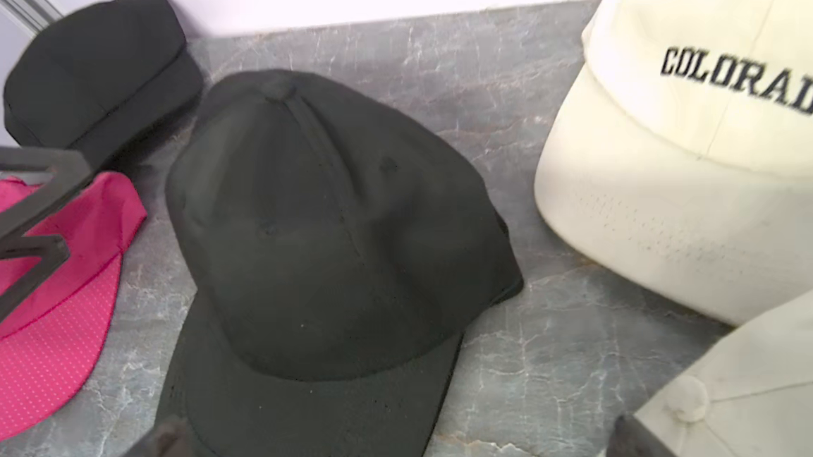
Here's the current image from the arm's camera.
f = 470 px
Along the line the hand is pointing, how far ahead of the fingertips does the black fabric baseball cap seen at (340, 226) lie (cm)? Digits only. 11.9
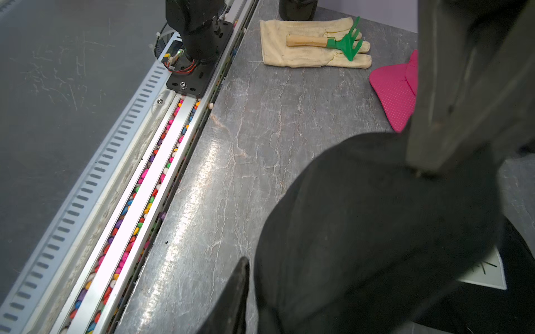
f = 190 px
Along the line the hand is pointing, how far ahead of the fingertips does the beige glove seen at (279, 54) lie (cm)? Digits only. 39.4
